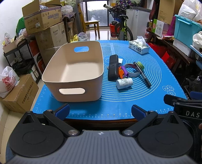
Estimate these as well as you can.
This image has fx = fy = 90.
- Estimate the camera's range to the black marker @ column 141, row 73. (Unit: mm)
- 390mm.
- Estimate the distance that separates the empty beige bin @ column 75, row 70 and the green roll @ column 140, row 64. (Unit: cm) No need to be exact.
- 32cm.
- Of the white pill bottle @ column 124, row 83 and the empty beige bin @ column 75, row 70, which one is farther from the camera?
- The empty beige bin.
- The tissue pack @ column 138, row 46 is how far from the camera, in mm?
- 558mm.
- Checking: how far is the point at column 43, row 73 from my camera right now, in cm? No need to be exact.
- 27cm.
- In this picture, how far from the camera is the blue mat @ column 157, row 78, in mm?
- 404mm.
